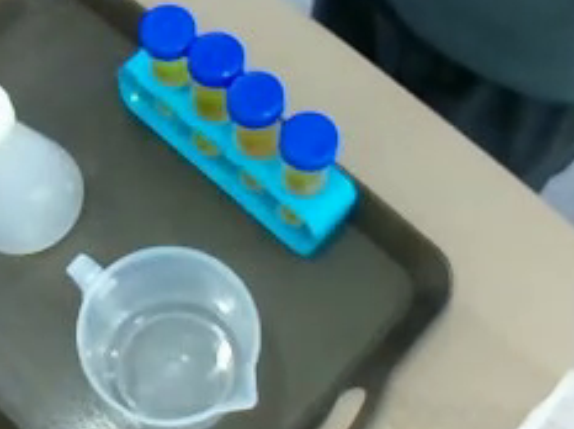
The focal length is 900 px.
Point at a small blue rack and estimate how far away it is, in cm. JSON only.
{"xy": [163, 107], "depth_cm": 59.4}
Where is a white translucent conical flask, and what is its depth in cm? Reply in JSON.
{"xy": [20, 186], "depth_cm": 53.6}
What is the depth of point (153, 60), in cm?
55.0
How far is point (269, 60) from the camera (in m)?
0.647
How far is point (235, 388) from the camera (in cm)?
49.8
